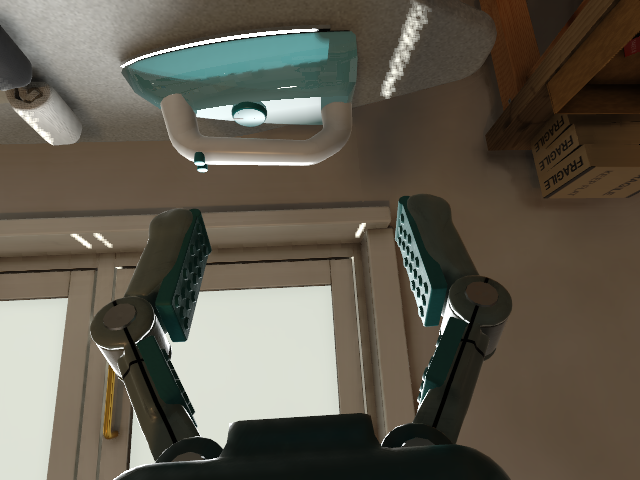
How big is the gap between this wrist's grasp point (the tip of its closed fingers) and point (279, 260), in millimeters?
753

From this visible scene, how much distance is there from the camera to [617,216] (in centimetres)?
85.6

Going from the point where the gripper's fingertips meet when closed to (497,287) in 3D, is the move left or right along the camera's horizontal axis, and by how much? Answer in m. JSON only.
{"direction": "right", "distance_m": 0.043}

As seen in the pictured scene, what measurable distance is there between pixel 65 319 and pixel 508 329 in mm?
820

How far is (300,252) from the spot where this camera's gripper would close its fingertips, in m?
0.752

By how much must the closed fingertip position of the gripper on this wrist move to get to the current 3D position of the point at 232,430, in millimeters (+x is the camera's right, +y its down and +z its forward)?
(-8, 29, -56)

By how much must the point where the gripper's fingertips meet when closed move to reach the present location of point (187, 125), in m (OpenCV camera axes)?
(-0.144, -0.128, 0.368)

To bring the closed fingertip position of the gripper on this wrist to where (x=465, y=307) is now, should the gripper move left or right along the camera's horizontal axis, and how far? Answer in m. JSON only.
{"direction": "right", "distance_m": 0.035}

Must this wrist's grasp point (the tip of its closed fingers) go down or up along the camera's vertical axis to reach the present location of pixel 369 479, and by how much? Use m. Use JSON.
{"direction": "down", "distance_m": 0.031}

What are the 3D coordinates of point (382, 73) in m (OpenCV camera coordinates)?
(0.083, -0.222, 0.577)

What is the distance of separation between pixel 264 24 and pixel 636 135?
1.972 ft

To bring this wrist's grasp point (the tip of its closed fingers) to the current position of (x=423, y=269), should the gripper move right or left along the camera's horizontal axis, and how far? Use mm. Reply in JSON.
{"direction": "right", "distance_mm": 29}

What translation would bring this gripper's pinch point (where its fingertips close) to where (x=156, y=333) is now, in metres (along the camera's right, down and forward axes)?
(-0.030, 0.021, -0.027)

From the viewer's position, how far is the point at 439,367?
80 millimetres

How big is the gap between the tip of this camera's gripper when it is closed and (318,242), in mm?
746

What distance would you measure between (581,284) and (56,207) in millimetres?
984

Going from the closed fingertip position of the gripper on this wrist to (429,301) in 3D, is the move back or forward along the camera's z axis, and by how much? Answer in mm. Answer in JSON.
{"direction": "back", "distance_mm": 22}

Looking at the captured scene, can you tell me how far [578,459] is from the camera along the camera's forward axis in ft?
2.343

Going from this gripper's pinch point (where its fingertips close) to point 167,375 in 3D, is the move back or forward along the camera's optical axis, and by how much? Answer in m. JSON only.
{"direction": "back", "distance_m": 0.039}

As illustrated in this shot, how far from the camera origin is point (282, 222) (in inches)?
29.97
